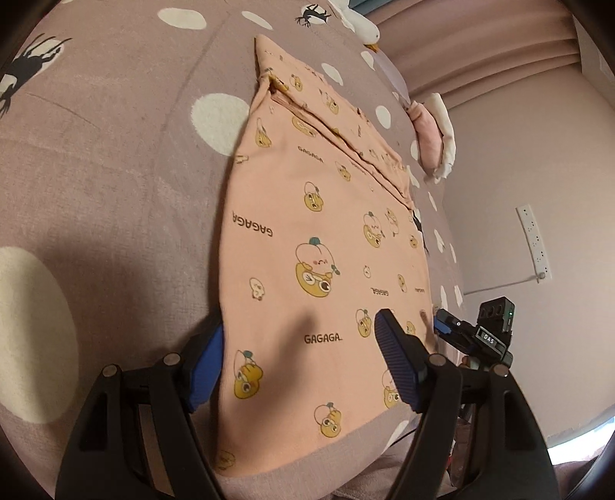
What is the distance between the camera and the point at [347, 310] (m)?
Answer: Close to 0.18 m.
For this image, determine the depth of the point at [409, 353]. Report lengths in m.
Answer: 0.08 m from the camera.
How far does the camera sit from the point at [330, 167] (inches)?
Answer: I'd estimate 9 in.
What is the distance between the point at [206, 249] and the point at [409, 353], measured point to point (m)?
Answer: My estimate is 0.11 m.
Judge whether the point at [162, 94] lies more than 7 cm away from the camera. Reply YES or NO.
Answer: YES.
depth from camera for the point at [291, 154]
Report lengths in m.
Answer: Approximately 0.19 m.
